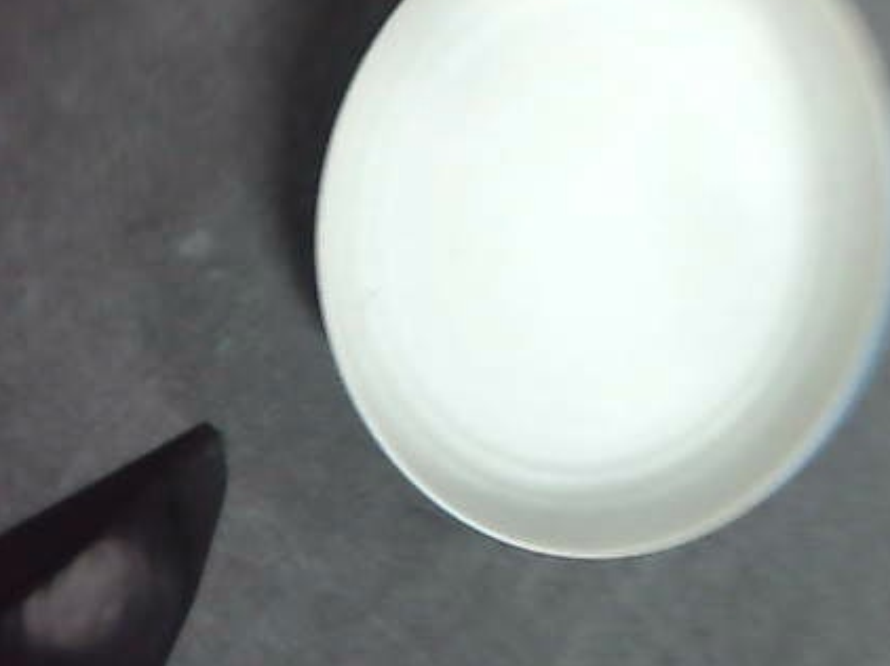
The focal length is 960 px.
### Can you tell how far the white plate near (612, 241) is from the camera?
roughly 32.2 centimeters

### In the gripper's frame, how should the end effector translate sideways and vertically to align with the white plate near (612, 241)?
right 0.9 centimeters / down 5.0 centimeters

